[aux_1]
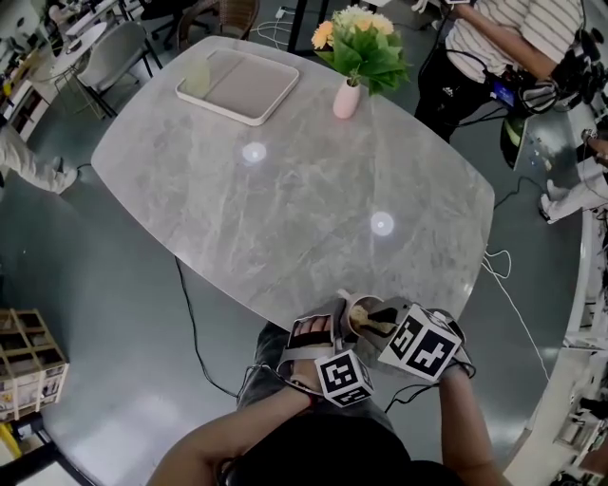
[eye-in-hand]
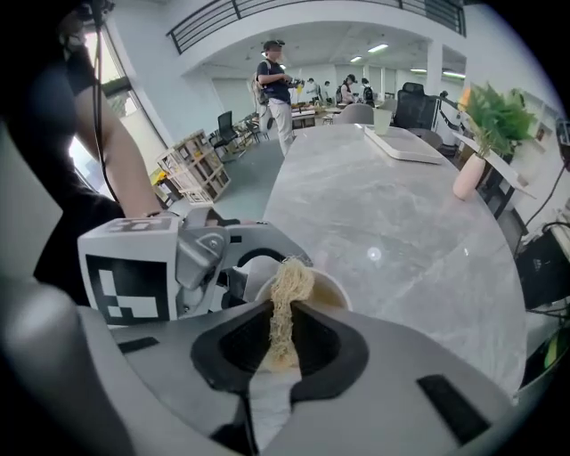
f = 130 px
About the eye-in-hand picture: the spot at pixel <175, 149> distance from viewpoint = 108 cm
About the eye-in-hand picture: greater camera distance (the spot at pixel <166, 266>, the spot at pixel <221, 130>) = The spot at pixel <221, 130>
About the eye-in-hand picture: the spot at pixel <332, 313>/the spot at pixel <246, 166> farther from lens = The spot at pixel <246, 166>
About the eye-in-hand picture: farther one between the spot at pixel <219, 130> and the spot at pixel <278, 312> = The spot at pixel <219, 130>
